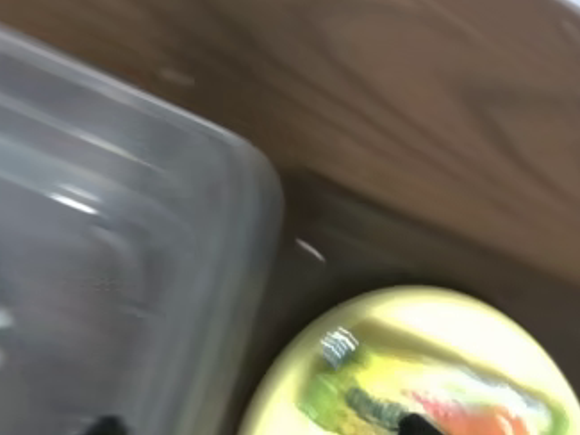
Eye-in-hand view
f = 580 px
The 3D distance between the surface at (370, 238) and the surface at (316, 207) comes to 1.2 inches.
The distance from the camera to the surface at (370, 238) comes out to 11.2 inches.
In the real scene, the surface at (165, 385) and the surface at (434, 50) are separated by 9.2 inches, point to point.
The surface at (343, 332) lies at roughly 9.7 inches from the camera.
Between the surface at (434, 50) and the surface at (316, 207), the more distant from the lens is the surface at (434, 50).
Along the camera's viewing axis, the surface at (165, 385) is 9.2 inches out.
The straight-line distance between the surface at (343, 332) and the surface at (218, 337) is 2.1 inches.
